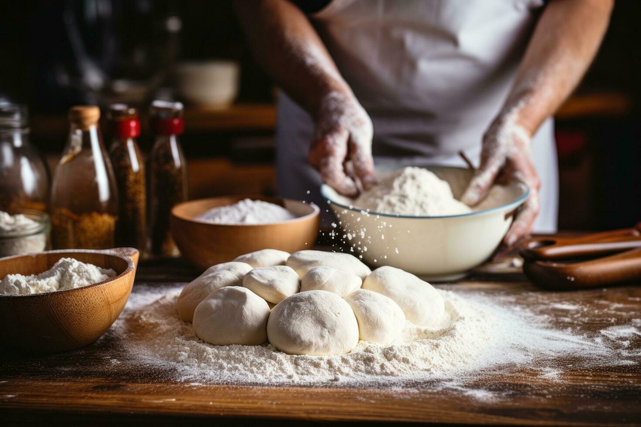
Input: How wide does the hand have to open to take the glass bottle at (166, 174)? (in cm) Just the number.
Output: 4.8
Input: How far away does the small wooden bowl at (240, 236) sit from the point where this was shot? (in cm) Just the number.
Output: 108.0
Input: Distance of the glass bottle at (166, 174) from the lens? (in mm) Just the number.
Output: 1178
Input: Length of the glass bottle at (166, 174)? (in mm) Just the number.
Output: 200
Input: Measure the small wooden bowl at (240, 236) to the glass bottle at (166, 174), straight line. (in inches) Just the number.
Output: 6.4
